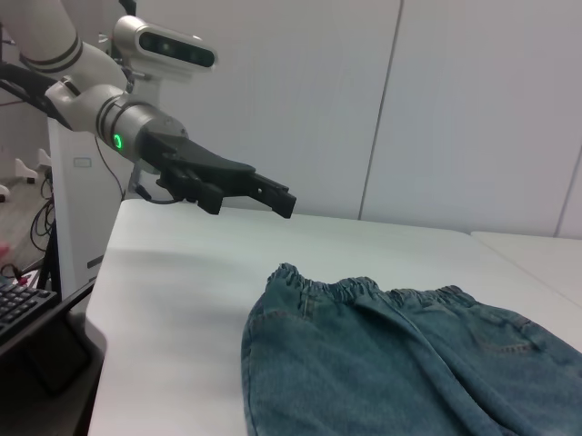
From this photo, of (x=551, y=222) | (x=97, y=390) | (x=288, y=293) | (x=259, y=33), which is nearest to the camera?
(x=97, y=390)

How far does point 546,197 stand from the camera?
1018 mm

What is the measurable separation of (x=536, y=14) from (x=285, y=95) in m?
0.42

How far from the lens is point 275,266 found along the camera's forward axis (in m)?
0.68

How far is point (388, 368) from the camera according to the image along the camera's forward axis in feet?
1.56

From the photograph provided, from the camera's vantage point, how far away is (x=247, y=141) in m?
0.90

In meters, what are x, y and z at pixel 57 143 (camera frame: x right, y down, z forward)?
(-0.677, -0.214, 1.572)

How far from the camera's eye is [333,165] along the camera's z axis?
937 millimetres

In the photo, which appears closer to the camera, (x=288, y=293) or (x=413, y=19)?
(x=288, y=293)

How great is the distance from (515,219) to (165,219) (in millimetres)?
636

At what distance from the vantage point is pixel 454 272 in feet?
2.50

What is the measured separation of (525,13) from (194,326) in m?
0.74

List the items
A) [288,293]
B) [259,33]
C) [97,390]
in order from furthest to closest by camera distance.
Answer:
[259,33] → [288,293] → [97,390]

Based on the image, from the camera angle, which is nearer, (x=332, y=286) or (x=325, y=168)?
(x=332, y=286)

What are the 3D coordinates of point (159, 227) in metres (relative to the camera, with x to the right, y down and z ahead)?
(-0.190, 0.011, 0.763)

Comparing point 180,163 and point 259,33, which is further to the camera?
point 259,33

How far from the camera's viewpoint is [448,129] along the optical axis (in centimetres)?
94.2

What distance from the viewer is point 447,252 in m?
0.85

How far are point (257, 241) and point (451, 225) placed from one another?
41.7cm

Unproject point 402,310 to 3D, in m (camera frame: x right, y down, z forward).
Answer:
(0.111, 0.096, 0.581)

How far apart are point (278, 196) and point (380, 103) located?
0.48 m

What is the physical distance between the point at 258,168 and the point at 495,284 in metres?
0.41

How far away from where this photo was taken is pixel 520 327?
0.57 metres
